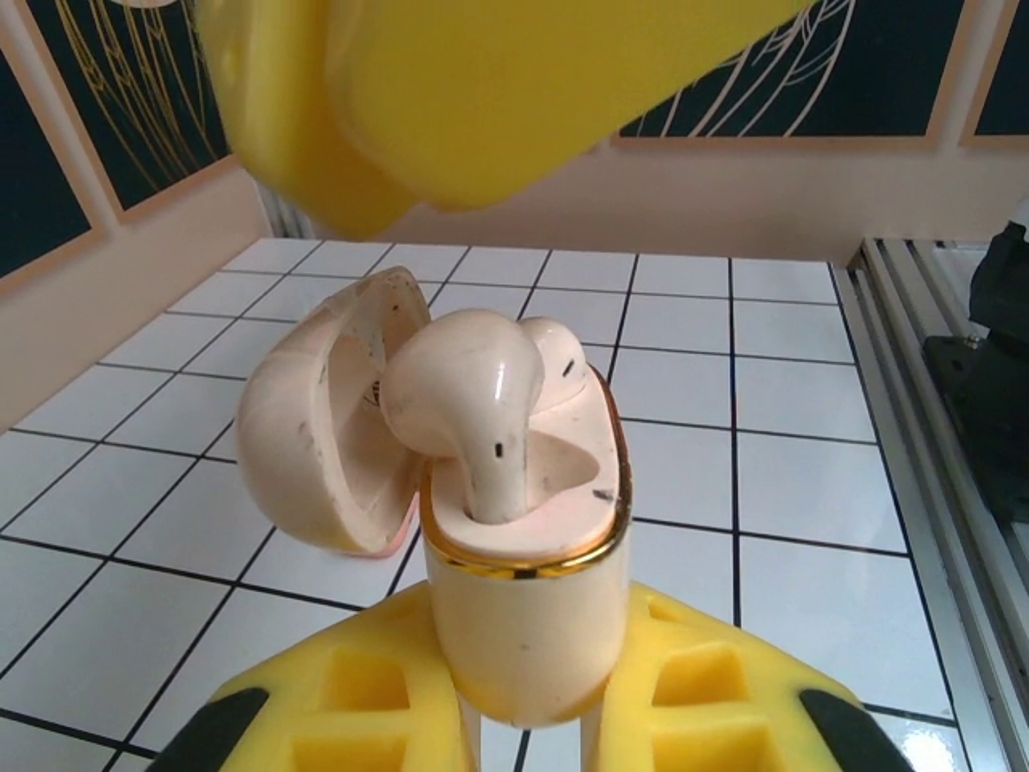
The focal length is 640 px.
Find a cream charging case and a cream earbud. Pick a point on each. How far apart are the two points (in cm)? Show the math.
Cream charging case: at (523, 628), depth ~ 6.0 cm
Cream earbud: at (467, 394), depth ~ 6.0 cm
Offset in the image plane ~ 2.3 cm
Depth offset = 6.0 - 6.0 = 0.0 cm
Total distance = sqrt(offset in the image plane**2 + depth offset**2) = sqrt(2.3**2 + 0.0**2) = 2.3 cm
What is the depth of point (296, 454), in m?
0.063
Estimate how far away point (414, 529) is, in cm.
42.0
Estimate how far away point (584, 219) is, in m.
0.778
